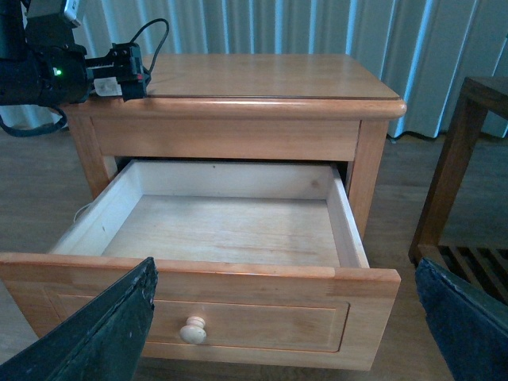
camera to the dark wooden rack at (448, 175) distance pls around 68.9 cm
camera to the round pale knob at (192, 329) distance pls around 29.5 cm
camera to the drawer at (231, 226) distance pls around 49.2 cm
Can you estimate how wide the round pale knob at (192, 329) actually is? around 2.3 cm
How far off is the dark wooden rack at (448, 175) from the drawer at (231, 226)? around 51.1 cm
